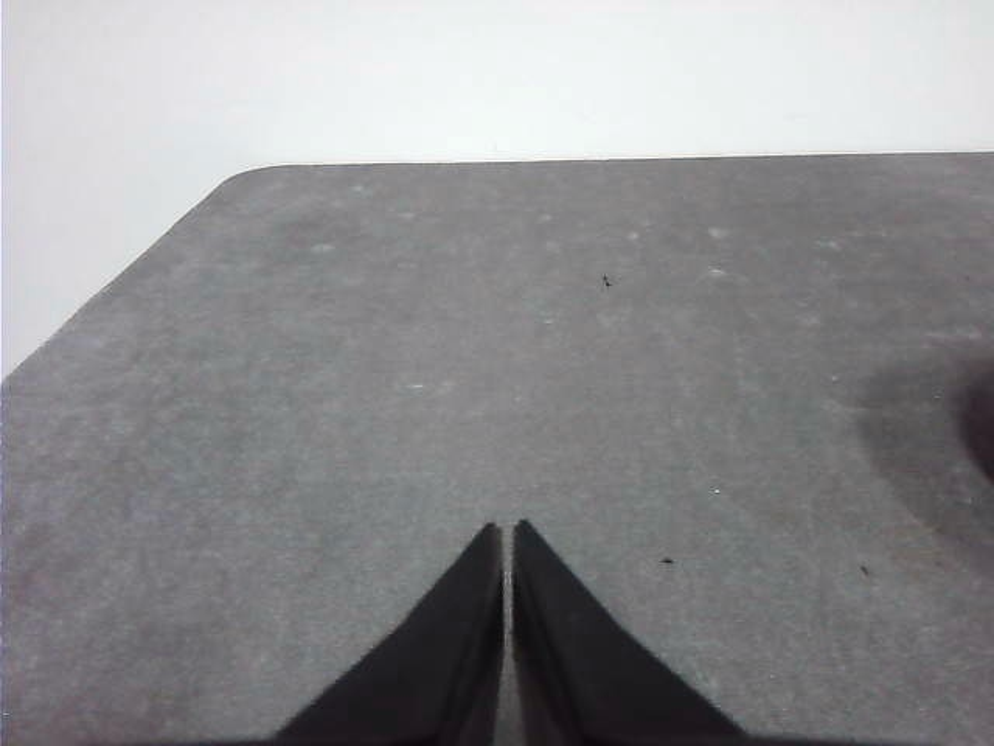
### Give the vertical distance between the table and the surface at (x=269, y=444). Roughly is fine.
0cm.

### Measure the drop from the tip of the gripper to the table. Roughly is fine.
12cm.

